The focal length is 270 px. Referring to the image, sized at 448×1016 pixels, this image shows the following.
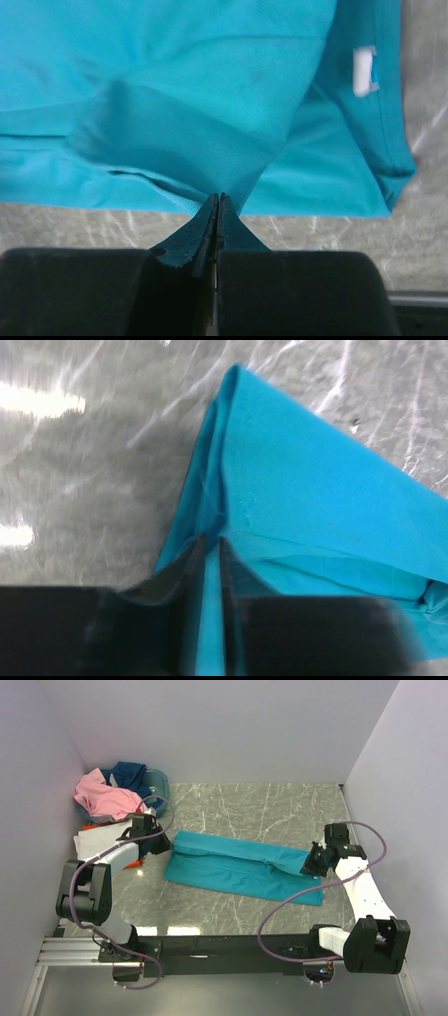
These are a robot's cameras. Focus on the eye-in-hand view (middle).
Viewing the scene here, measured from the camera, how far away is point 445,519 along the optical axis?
0.347 meters

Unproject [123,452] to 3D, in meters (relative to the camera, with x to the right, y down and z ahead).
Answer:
(-0.059, -0.034, 0.163)

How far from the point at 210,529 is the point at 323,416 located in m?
0.133

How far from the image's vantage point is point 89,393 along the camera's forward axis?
0.485ft

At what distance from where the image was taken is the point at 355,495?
10.50 inches

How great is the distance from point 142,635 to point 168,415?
0.475 feet

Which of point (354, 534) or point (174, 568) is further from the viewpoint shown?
point (354, 534)

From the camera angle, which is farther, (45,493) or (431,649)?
(431,649)

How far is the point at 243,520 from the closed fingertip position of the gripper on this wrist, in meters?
0.069

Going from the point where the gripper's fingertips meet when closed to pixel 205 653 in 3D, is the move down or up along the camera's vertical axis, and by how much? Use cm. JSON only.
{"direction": "down", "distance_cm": 10.1}

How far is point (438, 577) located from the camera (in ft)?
1.200

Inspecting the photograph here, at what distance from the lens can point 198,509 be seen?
0.191m

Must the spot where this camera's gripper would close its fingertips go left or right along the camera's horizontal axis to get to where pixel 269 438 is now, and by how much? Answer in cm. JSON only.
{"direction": "right", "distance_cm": 4.1}

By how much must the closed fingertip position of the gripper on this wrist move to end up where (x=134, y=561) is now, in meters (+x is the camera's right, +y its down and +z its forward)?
(-0.053, 0.017, 0.033)

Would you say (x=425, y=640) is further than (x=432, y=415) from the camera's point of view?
Yes

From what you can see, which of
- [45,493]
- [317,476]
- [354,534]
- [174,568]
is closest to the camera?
[174,568]

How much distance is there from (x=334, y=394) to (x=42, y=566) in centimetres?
24.6

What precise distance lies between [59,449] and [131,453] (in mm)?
38

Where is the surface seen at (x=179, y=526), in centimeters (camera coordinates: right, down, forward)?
(-3.0, 1.2, 18.9)

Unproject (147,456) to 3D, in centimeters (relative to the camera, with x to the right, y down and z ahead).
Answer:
(-4.7, -3.3, 17.0)

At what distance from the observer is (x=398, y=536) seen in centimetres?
31.3

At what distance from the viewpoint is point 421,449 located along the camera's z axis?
0.301 metres

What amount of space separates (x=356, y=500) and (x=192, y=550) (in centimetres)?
21.0

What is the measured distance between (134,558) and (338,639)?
16.9 centimetres

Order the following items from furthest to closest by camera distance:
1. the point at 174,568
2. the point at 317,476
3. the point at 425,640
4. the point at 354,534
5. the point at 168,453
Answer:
the point at 425,640, the point at 354,534, the point at 317,476, the point at 168,453, the point at 174,568

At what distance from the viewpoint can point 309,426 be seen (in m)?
0.220

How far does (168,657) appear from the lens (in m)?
0.067
